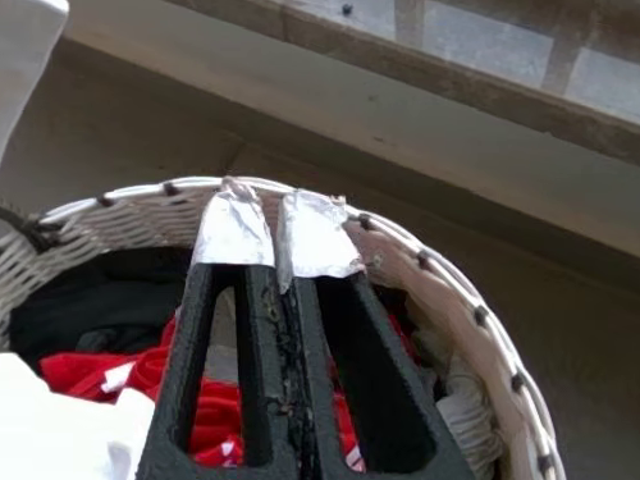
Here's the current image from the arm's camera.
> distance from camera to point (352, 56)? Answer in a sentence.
The depth is 0.615 m.
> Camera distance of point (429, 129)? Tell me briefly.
Roughly 0.702 m from the viewpoint.
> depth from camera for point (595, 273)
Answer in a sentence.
It's about 0.792 m away.
